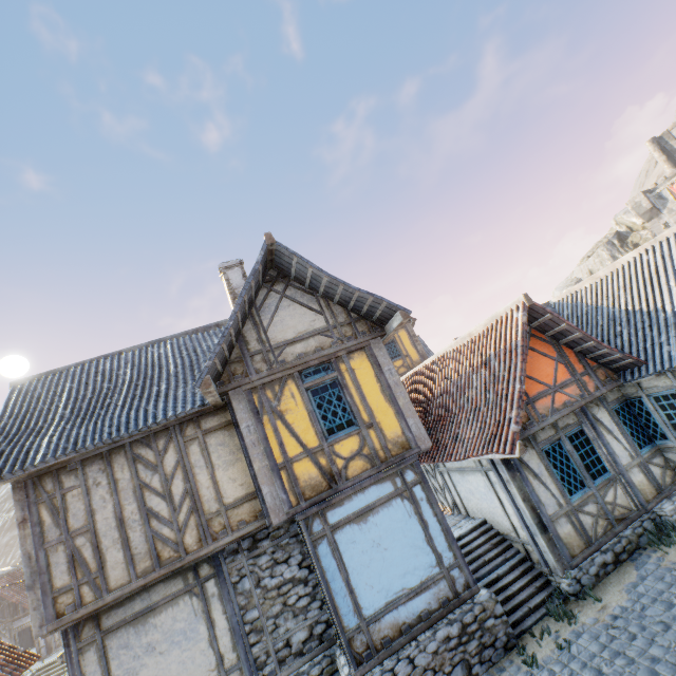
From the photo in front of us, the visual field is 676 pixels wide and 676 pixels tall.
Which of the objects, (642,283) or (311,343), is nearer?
(311,343)

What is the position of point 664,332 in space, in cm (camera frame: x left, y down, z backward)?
(-811, -14, -838)

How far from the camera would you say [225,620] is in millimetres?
7406

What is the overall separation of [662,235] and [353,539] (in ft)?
37.1

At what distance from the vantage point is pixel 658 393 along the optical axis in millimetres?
8766

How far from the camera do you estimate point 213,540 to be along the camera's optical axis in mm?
7398

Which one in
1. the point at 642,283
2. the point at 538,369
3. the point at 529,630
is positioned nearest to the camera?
the point at 529,630

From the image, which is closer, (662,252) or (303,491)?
(303,491)

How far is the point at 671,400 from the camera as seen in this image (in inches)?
337

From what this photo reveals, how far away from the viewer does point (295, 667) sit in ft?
24.0

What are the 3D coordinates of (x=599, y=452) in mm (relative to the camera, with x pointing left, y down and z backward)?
(-6786, 2975, -8773)

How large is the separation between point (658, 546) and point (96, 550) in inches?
482

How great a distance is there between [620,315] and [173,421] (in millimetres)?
12531

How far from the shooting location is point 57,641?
22.9 meters

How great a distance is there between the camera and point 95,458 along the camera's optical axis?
295 inches

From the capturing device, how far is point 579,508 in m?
8.12

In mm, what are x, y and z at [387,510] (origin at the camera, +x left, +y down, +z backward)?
(-1078, 3792, -7422)

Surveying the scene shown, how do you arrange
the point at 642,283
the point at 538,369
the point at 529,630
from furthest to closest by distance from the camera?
1. the point at 642,283
2. the point at 538,369
3. the point at 529,630

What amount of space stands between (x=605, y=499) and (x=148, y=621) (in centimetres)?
1088

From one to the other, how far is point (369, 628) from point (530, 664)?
9.62 ft

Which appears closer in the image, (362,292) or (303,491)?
(303,491)

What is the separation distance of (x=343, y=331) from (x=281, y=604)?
21.4ft

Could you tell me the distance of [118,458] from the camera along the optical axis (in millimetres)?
7590
